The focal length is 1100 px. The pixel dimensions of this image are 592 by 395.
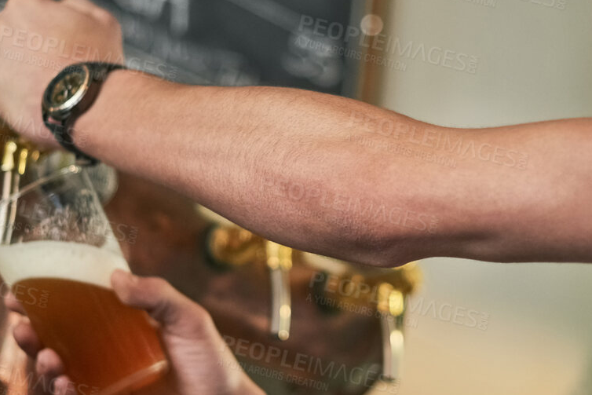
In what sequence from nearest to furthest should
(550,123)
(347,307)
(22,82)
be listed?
(550,123) → (22,82) → (347,307)

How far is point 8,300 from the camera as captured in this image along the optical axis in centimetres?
116

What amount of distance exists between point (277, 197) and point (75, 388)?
35 centimetres

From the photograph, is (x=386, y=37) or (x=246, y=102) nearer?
(x=246, y=102)

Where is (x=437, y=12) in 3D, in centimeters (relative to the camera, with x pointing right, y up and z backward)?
(30, 40, -235)

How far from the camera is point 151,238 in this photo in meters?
1.39

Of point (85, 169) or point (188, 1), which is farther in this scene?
point (188, 1)

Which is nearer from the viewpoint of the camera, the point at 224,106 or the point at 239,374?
the point at 224,106

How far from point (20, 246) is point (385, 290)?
2.29 feet

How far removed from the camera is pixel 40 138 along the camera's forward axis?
109cm

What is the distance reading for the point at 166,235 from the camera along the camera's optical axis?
140cm

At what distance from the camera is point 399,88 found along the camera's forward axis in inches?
88.9

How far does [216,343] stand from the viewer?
1228 millimetres

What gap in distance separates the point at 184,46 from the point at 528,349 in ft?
3.26

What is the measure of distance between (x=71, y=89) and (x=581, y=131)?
466mm

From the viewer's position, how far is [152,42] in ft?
5.91

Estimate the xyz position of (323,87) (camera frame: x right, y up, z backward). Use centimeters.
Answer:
(5, 21, -206)

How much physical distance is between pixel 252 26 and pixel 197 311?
879 mm

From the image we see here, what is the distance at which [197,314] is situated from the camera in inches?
46.5

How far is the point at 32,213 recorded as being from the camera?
1.04 m

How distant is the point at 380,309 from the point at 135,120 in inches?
28.0

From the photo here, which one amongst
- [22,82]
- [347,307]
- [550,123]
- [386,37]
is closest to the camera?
[550,123]

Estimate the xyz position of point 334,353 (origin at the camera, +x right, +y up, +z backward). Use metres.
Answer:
(0.06, -0.23, -1.62)
